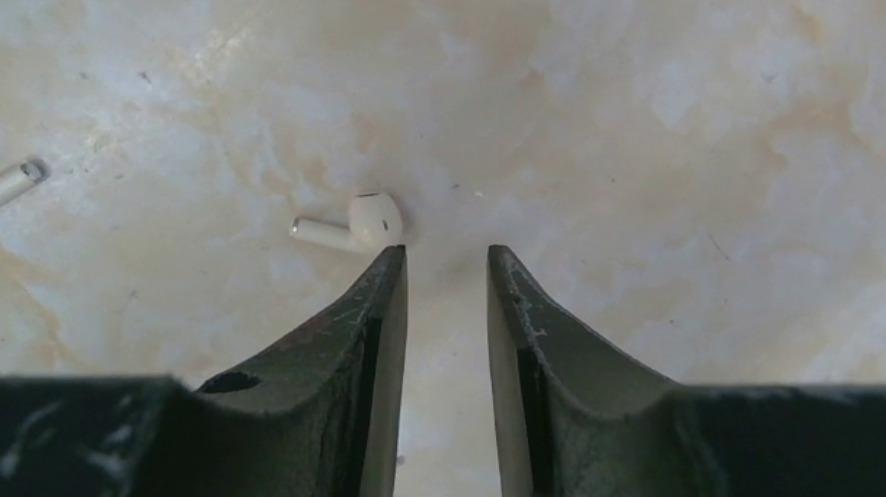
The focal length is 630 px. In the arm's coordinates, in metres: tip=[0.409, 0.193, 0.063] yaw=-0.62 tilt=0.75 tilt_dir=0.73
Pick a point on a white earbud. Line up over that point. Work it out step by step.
White earbud: at (371, 233)
Spot straight below the gripper: (420, 218)
Error right in the picture ~ -0.015 m
Error up in the picture ~ -0.003 m
Picture right, in the arm's axes = (cos(yaw), sin(yaw)) = (cos(-0.62), sin(-0.62)) = (0.814, -0.581)
Picture up, in the arm's axes = (-sin(yaw), cos(yaw)) = (0.581, 0.814)
Move = error right * picture right + error up * picture up = -0.015 * (0.814, -0.581) + (-0.003) * (0.581, 0.814) = (-0.014, 0.006) m
Target = tip + move = (0.409, 0.193) + (-0.014, 0.006) = (0.395, 0.199) m
Distance to move = sqrt((-0.014)**2 + 0.006**2) = 0.015 m
Lined up to begin with (within 0.02 m)? 0.015 < 0.02, so yes
